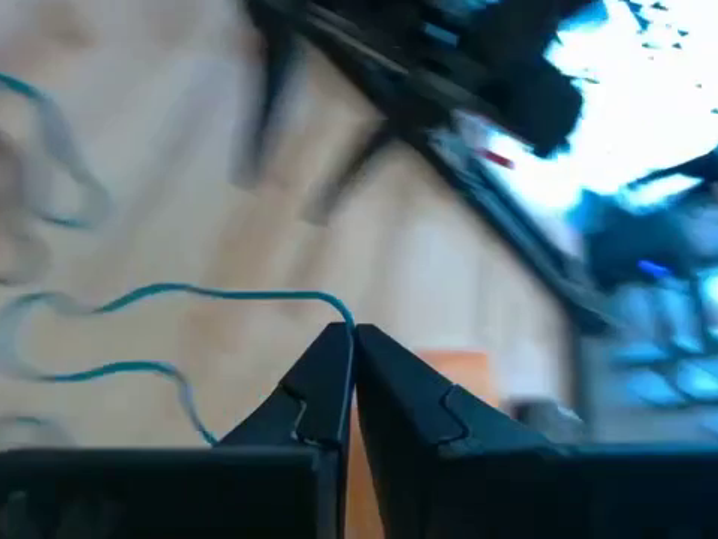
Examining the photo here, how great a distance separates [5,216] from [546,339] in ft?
1.944

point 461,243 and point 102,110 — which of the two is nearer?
point 102,110

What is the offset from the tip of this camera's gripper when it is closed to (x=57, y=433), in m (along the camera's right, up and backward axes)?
(-0.142, -0.059, -0.107)

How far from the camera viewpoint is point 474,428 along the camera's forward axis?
0.211 feet

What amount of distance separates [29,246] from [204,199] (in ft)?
0.376

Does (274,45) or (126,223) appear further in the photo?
(126,223)

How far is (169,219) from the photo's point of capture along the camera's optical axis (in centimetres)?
29.7

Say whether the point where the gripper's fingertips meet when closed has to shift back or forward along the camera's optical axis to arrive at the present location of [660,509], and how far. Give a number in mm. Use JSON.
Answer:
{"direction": "back", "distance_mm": 71}

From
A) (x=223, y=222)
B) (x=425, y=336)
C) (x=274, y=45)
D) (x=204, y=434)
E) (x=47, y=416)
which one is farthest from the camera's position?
(x=425, y=336)

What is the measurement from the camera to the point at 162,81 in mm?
327

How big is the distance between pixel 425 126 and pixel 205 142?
0.188 metres

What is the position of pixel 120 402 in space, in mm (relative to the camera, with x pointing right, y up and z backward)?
(-123, -68, -242)

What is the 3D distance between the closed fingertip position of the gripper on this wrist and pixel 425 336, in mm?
350

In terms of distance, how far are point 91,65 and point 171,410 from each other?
219 mm

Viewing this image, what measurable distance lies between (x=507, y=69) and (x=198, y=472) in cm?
20.6

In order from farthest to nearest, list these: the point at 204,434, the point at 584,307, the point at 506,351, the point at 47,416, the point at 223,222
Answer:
the point at 584,307, the point at 506,351, the point at 223,222, the point at 204,434, the point at 47,416

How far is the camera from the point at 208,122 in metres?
0.347

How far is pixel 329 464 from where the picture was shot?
0.114 feet

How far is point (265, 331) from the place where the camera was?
32.4cm

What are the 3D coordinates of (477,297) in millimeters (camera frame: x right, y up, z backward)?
(128, -30, -546)

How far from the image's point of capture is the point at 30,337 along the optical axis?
22.0 cm

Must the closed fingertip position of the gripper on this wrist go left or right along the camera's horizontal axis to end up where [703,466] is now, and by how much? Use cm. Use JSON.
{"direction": "right", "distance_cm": 2.4}

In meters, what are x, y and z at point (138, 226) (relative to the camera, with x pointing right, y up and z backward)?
(-0.132, 0.025, -0.280)

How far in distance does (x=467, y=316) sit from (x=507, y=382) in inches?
3.38

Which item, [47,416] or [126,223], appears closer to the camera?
[47,416]

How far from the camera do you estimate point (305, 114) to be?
43.2 cm

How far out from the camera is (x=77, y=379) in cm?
23.0
